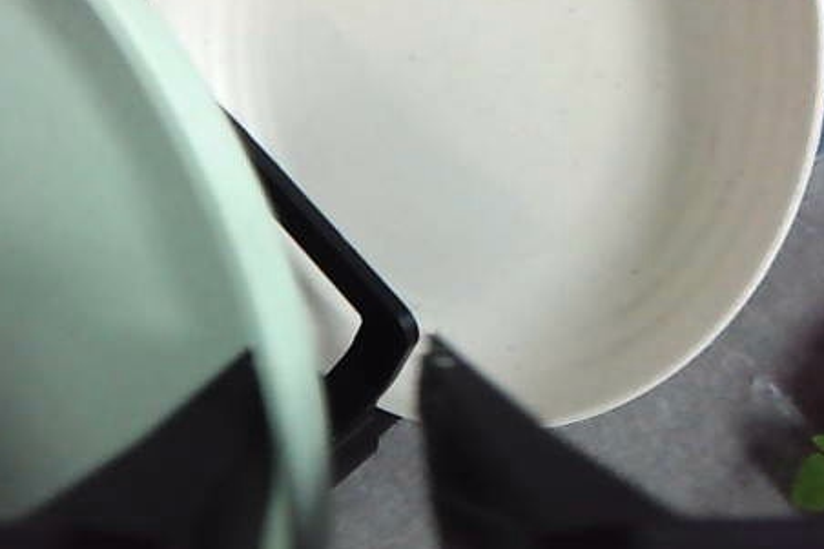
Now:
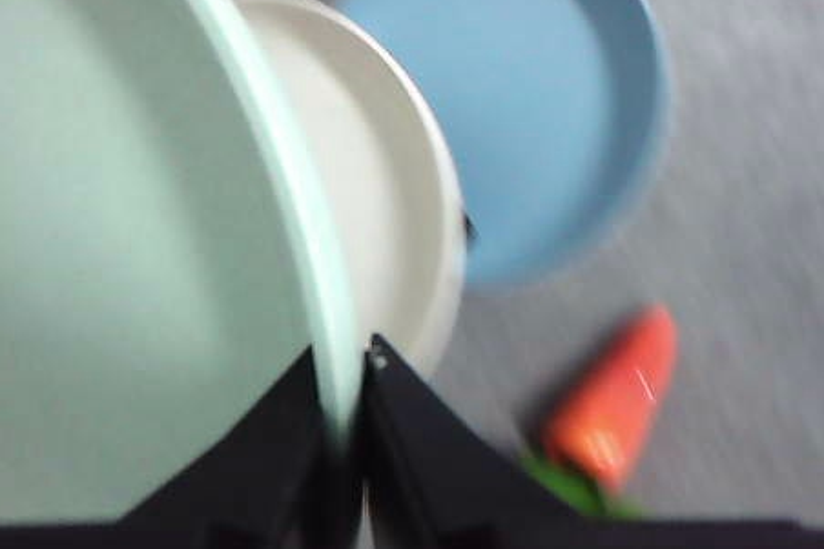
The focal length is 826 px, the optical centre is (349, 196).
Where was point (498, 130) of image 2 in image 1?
out of view
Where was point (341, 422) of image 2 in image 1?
on the gripper
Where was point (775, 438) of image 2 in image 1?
out of view
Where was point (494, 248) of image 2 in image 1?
hidden
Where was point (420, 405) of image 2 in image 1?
on the gripper
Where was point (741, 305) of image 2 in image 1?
out of view
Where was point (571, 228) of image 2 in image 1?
out of view
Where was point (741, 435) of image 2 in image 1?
out of view
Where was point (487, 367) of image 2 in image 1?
hidden
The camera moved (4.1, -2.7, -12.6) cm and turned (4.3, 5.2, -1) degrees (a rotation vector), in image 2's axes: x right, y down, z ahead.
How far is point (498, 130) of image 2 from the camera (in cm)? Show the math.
In image 1: out of view, so can't triangulate
Estimated depth ~ 44.0 cm
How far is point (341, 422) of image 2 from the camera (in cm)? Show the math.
In image 1: it moves with the camera, so can't triangulate
Estimated depth ~ 10.7 cm
